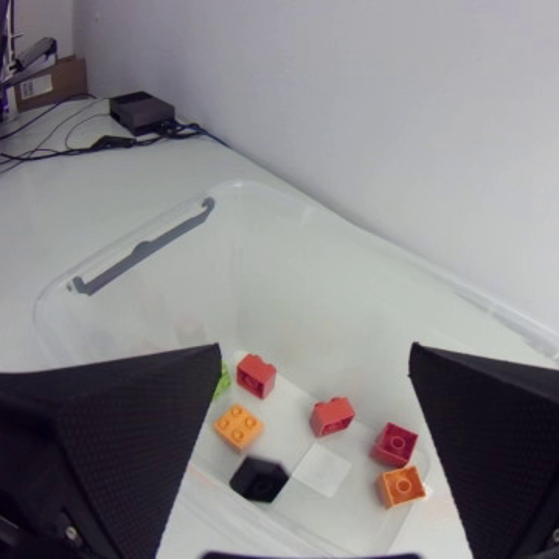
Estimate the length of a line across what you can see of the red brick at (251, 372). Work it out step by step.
Physical span ≈ 3.9 cm
Endpoints: (236, 362), (272, 387)
Span in pixels = √((272 − 236)² + (387 − 362)²) = 44 px
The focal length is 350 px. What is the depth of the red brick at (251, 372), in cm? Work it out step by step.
Distance = focal length × physical span / span in pixels = 350 × 3.9 / 44 = 31.0 cm
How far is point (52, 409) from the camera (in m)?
0.04
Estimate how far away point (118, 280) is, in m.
0.20
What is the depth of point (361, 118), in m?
0.49
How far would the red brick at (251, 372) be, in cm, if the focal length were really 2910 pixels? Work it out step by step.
Distance = focal length × physical span / span in pixels = 2910 × 3.9 / 44 = 257.9 cm
